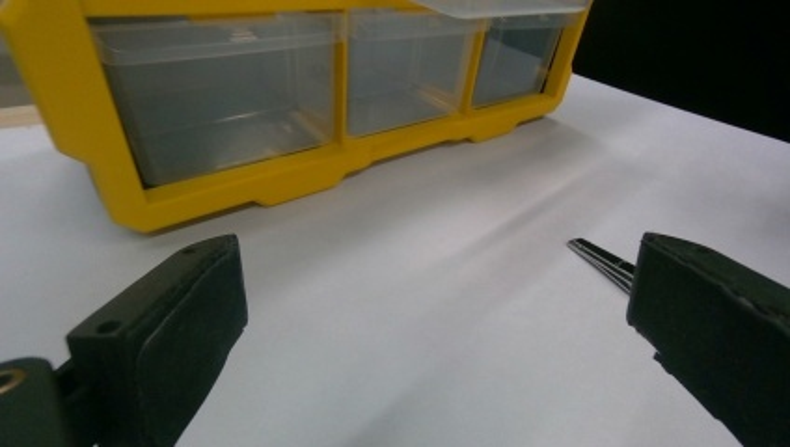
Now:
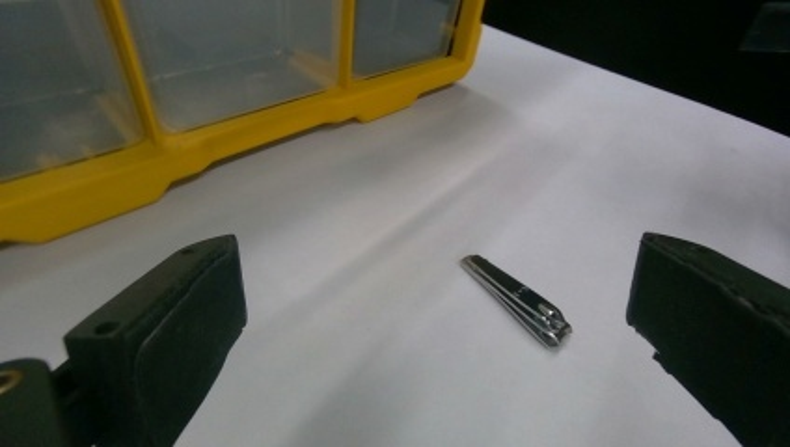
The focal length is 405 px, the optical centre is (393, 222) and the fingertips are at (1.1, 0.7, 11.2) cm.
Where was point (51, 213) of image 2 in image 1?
[275, 186]
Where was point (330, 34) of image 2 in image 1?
[458, 72]
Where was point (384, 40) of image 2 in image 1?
[488, 80]
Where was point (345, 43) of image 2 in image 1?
[468, 79]
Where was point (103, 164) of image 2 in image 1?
[308, 156]
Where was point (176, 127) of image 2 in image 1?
[352, 134]
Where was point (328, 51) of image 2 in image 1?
[453, 85]
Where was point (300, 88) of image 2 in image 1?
[431, 112]
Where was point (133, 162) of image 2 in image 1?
[327, 156]
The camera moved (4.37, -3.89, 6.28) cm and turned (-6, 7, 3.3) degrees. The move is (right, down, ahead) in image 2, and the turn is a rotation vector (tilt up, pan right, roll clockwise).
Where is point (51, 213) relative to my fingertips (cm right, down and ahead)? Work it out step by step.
In image 1: (275, 186)
Lens distortion: small
Corrected for the turn = (275, 186) rotated by (6, -7, -3.3) degrees = (214, 149)
Shift in x = 214 - 51 = 163 px
Pixels from centre = 214 - 393 = -179 px
Depth = (focal length * move right - pixels from centre * move ahead) / shift = (405 * 4.37 - (-179) * 6.28) / 163 = (1769.85 - (-1124.12)) / 163 = 2893.97 / 163 = 17.8 cm
Right of the camera ~ -15.2 cm
Down from the camera ~ -0.4 cm
Offset = (right, down, depth) - fingertips = (-15.2, -0.4, 17.8) - (1.1, 0.7, 11.2) = (-16.3, -1.1, 6.6) cm
Would closing now pinch that exact spot? no
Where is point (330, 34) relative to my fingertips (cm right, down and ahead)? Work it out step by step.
In image 1: (458, 72)
Lens distortion: small
Corrected for the turn = (458, 72) rotated by (6, -7, -3.3) degrees = (400, 21)
Shift in x = 400 - 330 = 70 px
Pixels from centre = 400 - 393 = 7 px
Depth = (focal length * move right - pixels from centre * move ahead) / shift = (405 * 4.37 - 7 * 6.28) / 70 = (1769.85 - 43.96) / 70 = 1725.89 / 70 = 24.7 cm
Right of the camera = (x - centre x) * depth / focal length = (330 - 393) * 24.7 / 405 = -3.8 cm
Down from the camera = (y - centre y) * depth / focal length = (34 - 222) * 24.7 / 405 = -11.5 cm
Offset = (right, down, depth) - fingertips = (-3.8, -11.5, 24.7) - (1.1, 0.7, 11.2) = (-4.9, -12.2, 13.5) cm
Would closing now pinch that exact spot? no
